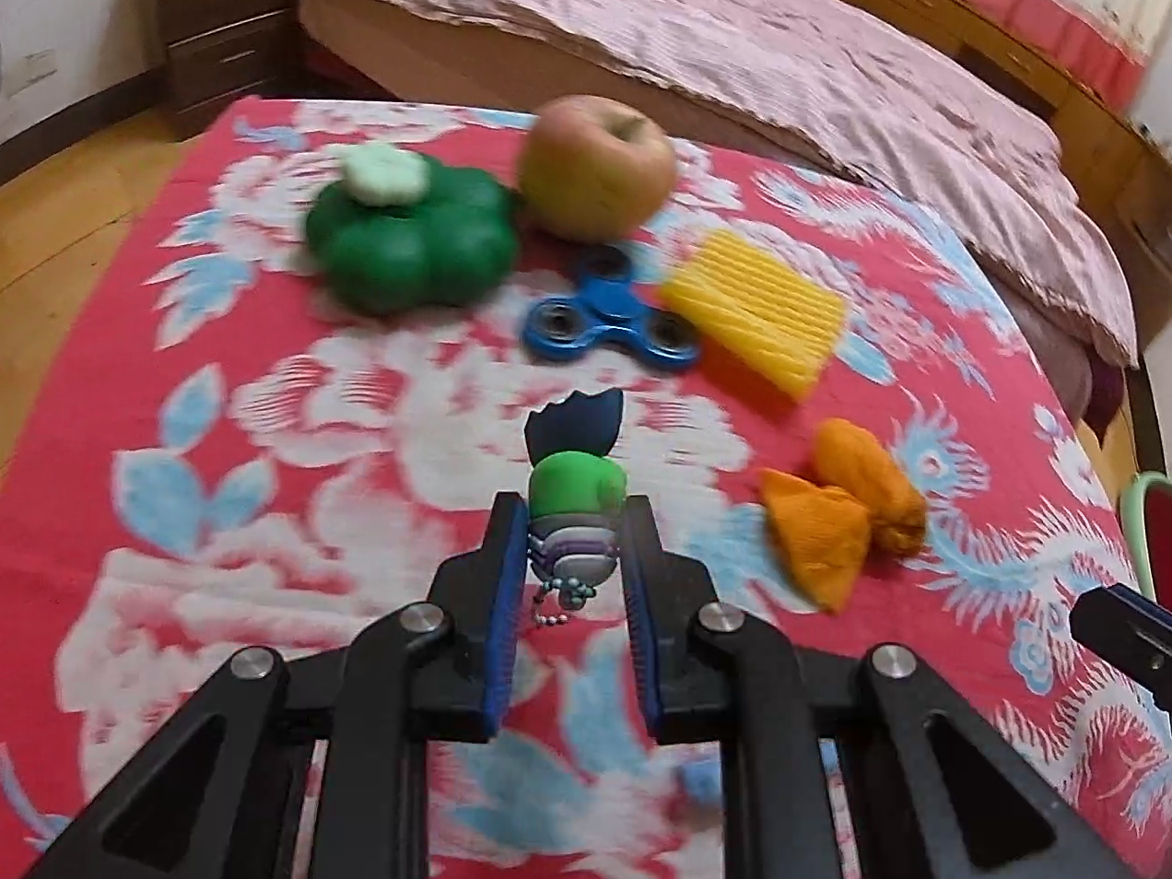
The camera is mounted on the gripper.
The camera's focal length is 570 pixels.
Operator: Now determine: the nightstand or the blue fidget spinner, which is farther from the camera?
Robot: The nightstand
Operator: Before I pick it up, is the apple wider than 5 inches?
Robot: Nope
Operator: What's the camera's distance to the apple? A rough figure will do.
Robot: Around 9 inches
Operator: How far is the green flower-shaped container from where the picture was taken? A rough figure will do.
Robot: Around 8 inches
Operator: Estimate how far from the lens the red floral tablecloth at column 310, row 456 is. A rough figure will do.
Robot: Around 7 inches
